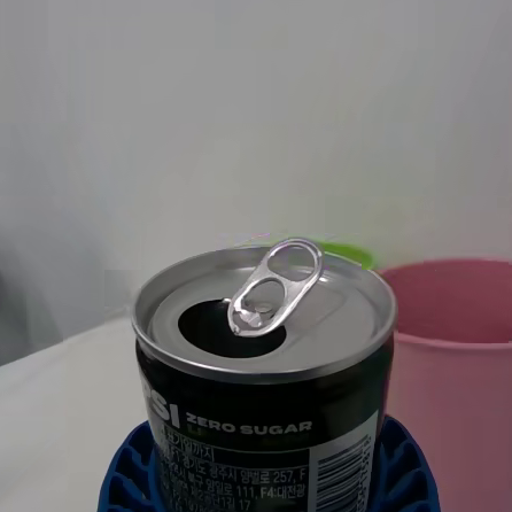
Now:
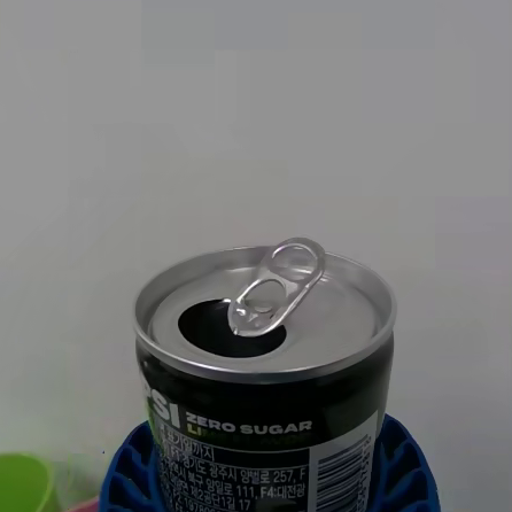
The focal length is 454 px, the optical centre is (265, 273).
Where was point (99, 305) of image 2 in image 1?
[457, 95]
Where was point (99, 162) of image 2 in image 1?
out of view
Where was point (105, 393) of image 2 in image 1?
[436, 182]
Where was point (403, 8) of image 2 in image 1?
out of view
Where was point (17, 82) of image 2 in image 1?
out of view
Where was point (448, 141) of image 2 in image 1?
out of view
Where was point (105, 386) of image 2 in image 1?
[438, 175]
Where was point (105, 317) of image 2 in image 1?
[460, 106]
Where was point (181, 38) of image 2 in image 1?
out of view
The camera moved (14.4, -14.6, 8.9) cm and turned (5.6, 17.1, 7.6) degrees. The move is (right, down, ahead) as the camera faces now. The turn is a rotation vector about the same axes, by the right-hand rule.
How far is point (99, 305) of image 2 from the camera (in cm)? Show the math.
Match in image 1: (457, 95)
Lens distortion: small
With the camera's turn undone = (457, 95) rotated by (-5.6, -17.1, -7.6) degrees = (289, 142)
Disparity in x = 289 - 99 = 190 px
Pixels from centre = 289 - 265 = 24 px
Depth = (focal length * move right - pixels from centre * move ahead) / disparity = (454 * 14.4 - 24 * 8.9) / 190 = (6537.6 - 213.6) / 190 = 6324 / 190 = 33.3 cm
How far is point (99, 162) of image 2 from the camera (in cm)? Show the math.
Match in image 1: out of view, so can't triangulate
Estimated depth ~ 29.8 cm
